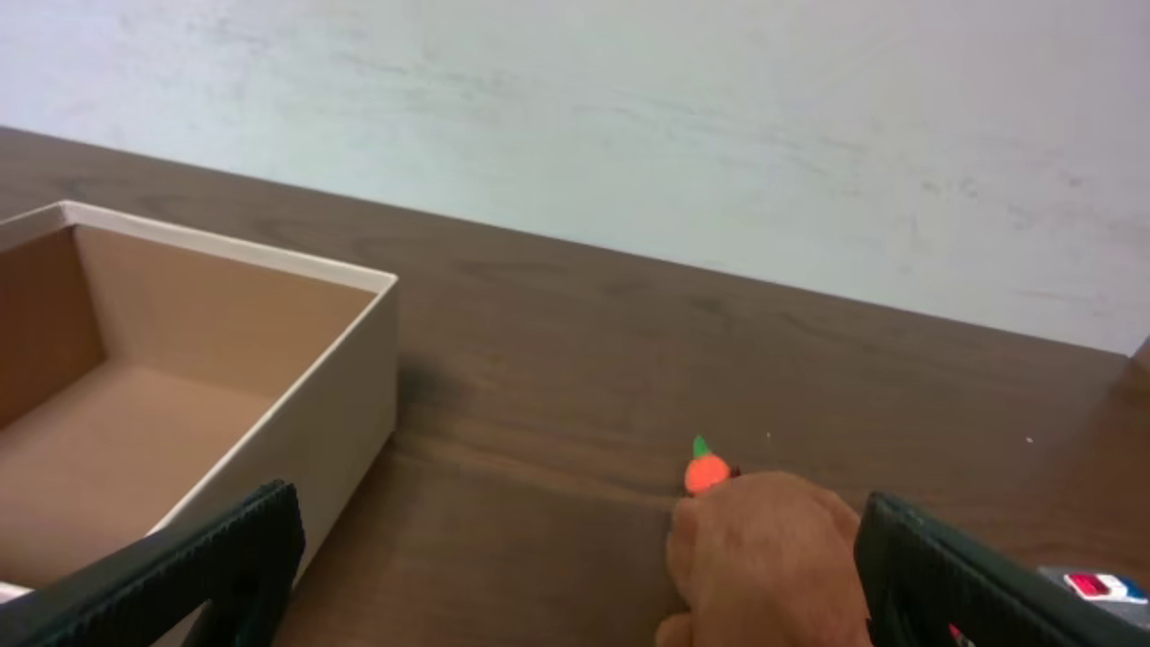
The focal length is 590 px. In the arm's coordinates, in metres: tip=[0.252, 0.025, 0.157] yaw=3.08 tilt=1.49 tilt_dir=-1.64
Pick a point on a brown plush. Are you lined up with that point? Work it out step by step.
Brown plush: pixel (764, 558)
Going straight down, the gripper lands: below the image
Offset right in the image ≈ 0.086 m
Offset up in the image ≈ 0.082 m
Image right, in the arm's axes = (cos(yaw), sin(yaw)) = (cos(3.08), sin(3.08)) = (-0.998, 0.062)
Image up, in the arm's axes = (-sin(yaw), cos(yaw)) = (-0.062, -0.998)
Move = offset right × image right + offset up × image up = 0.086 × (-0.998, 0.062) + 0.082 × (-0.062, -0.998) = (-0.091, -0.077) m
Goal = tip + move = (0.252, 0.025) + (-0.091, -0.077) = (0.161, -0.052) m
Length of the move = √((-0.091)² + (-0.077)²) = 0.119 m
Lined up (within 0.02 m)? 0.119 ≥ 0.02, so no
